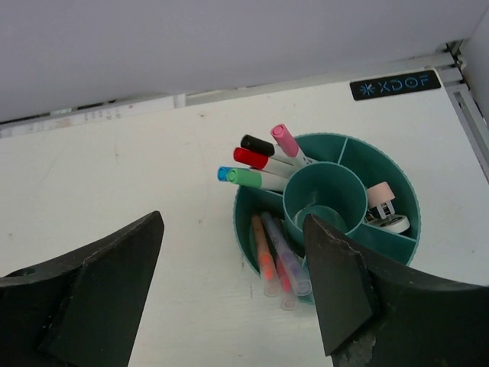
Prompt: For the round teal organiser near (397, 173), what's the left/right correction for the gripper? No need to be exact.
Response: right by 5 inches

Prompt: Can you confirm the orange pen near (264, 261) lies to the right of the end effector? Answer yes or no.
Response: yes

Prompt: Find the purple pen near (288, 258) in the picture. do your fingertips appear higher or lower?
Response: higher

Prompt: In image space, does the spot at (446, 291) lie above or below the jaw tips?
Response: below

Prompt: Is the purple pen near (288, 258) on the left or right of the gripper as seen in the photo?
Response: right

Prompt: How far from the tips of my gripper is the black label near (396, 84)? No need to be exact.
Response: approx. 14 inches

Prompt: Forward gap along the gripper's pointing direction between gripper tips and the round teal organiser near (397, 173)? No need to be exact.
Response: approx. 3 inches

